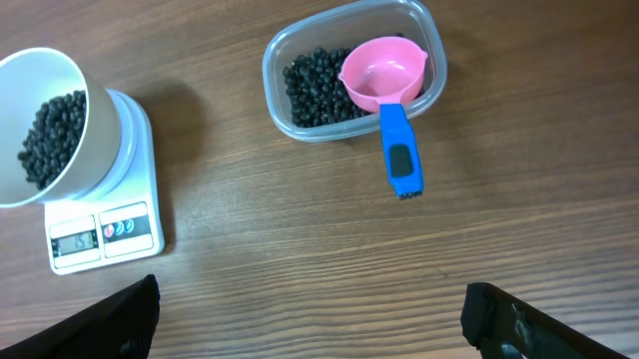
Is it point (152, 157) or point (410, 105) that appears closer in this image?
point (410, 105)

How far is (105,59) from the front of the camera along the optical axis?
448 millimetres

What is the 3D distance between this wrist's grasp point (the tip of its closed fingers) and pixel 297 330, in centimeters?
26.6

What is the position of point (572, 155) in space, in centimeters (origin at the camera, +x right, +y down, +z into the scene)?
(24.2, -2.3, 30.2)

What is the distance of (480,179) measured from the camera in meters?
0.316

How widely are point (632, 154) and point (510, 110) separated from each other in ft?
0.355

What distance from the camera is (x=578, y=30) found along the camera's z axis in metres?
0.319

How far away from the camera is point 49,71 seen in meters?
0.360

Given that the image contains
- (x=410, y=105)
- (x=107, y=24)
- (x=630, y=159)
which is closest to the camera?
(x=410, y=105)

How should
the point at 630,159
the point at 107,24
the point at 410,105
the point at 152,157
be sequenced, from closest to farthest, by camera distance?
1. the point at 410,105
2. the point at 630,159
3. the point at 152,157
4. the point at 107,24

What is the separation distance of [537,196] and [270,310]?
28.7cm

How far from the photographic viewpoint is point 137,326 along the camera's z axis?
8.4 centimetres

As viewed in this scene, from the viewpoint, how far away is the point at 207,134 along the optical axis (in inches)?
15.43

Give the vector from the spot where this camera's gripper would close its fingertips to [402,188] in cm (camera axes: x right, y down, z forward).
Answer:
(6.3, -2.8, 14.1)

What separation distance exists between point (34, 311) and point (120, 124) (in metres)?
0.268

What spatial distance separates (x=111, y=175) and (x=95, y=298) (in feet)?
0.511

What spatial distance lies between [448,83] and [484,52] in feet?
0.161

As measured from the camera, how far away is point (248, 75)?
0.393 meters

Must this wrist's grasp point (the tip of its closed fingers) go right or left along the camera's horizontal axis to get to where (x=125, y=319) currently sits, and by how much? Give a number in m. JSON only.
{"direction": "left", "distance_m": 0.046}

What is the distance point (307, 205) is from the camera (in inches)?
13.77

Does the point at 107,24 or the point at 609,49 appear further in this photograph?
the point at 107,24

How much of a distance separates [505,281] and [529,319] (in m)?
0.268

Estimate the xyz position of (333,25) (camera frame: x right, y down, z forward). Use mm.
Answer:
(17, -147, 308)

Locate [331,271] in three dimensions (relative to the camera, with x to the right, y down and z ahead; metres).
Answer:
(0.016, 0.095, 0.333)

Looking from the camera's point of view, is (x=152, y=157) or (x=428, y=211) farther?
(x=152, y=157)

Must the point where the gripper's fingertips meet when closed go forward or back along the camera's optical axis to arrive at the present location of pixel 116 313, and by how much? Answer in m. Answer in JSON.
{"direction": "back", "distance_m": 0.020}

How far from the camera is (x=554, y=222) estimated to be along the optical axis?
0.296 meters
